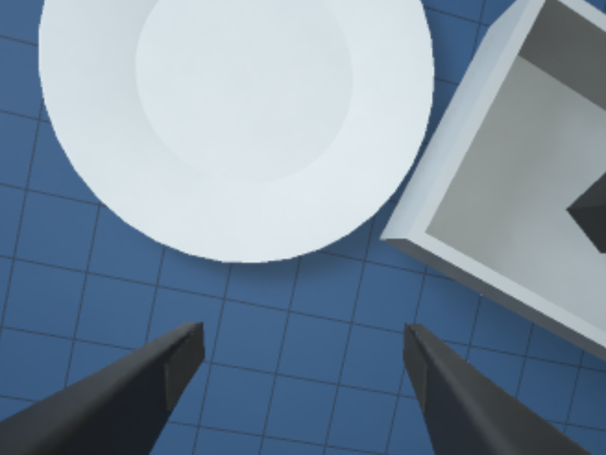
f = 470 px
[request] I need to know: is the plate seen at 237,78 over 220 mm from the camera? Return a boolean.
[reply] true
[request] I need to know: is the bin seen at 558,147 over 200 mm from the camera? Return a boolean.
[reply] true
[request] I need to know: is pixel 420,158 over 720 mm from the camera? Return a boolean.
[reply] false
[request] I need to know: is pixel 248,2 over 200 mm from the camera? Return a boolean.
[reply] true
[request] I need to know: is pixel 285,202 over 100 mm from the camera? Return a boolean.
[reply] true
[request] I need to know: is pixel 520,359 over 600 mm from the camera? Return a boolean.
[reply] false
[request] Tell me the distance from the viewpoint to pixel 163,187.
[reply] 290 mm or so.
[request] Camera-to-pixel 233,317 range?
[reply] Estimated at 300 mm.
